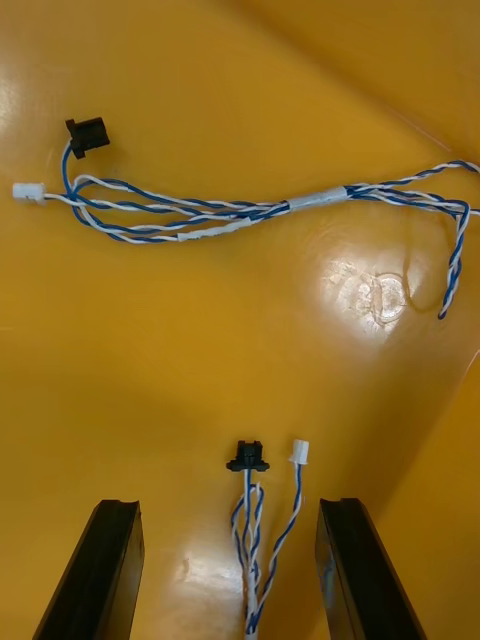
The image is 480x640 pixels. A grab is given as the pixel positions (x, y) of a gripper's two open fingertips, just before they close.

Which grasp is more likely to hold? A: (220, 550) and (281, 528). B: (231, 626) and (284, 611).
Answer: A

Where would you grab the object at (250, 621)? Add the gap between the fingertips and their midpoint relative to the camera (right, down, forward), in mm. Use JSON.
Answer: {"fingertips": [[214, 549], [286, 535]], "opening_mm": 28, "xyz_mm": [7, 84, 148]}

